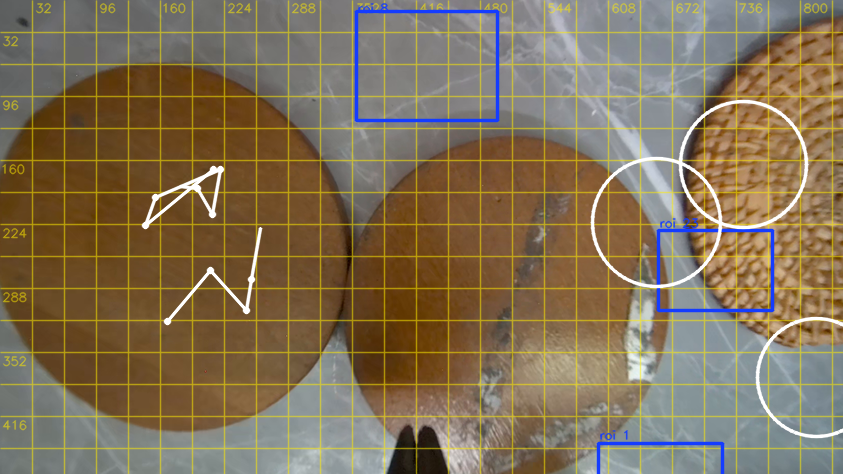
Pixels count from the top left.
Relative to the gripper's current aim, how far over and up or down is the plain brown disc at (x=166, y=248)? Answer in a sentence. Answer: Move 7.9 centimetres to the left and 3.8 centimetres up.
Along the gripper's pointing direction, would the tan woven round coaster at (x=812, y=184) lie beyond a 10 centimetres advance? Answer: No
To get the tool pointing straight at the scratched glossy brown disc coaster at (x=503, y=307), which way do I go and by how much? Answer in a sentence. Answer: Jog 3.0 centimetres to the right and 2.0 centimetres up.
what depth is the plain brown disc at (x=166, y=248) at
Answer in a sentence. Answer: It's 11.1 centimetres away.
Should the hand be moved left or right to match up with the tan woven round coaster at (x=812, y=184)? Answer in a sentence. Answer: For the tan woven round coaster at (x=812, y=184), it's right.
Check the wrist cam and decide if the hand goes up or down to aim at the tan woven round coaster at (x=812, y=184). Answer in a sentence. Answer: It's up.
